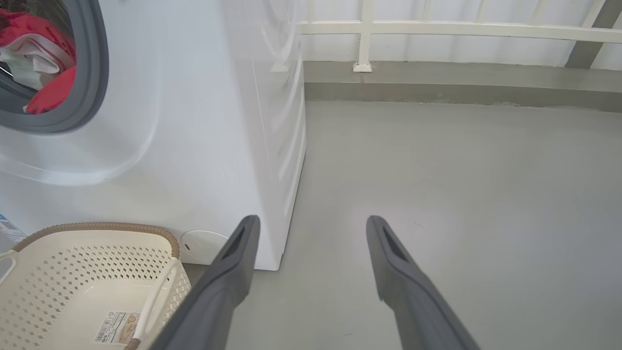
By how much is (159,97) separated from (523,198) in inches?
30.35

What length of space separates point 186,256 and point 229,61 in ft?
1.191

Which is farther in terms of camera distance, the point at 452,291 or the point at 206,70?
the point at 452,291

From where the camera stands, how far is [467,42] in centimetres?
113.9

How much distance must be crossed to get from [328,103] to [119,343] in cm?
95.4

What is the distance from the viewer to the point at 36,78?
0.374 metres

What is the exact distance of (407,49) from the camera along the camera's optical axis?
1.172m

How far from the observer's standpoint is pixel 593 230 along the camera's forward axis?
0.562 m

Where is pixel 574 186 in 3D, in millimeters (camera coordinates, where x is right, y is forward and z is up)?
(659, 671, -28)

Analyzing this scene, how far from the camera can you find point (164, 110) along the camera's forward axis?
0.950 ft

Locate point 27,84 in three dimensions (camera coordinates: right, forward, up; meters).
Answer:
(-0.420, 0.383, 0.136)

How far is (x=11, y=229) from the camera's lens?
1.596 feet

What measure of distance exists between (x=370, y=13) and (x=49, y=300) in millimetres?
1193

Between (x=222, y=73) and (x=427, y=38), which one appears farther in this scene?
(x=427, y=38)

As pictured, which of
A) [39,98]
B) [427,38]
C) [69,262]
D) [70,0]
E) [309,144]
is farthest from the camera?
[427,38]

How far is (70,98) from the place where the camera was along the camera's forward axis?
30.9cm

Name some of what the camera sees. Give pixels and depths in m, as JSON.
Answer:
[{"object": "white railing", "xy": [447, 29], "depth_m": 1.025}, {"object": "grey gasket", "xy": [94, 54], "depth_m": 0.276}, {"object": "washing machine", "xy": [189, 120], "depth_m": 0.294}]

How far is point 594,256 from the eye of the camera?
512 millimetres
